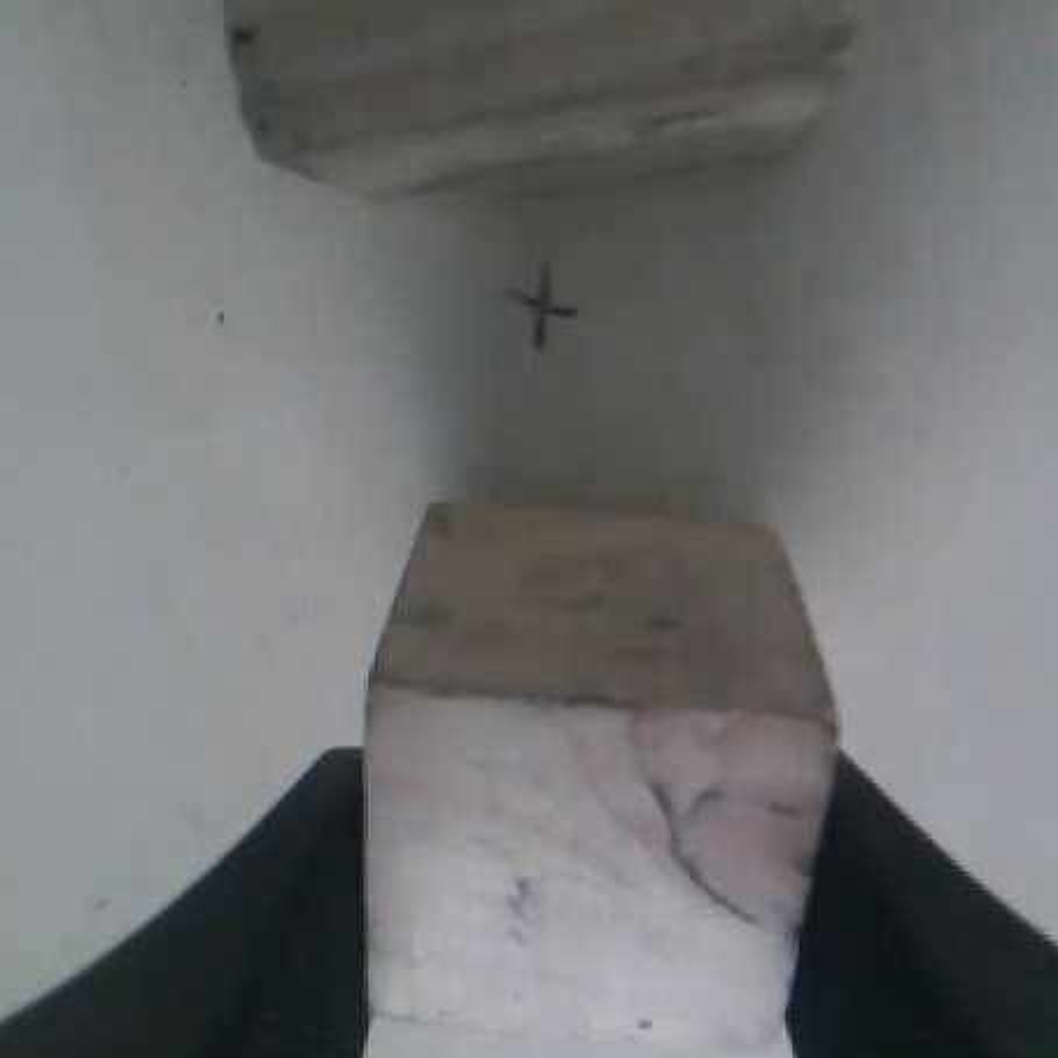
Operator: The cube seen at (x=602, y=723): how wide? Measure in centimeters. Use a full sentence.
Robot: A gripper closing on the cube seen at (x=602, y=723) needs an opening of about 3.9 cm.
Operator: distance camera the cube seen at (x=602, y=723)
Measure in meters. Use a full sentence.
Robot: The cube seen at (x=602, y=723) is at a depth of 0.094 m.
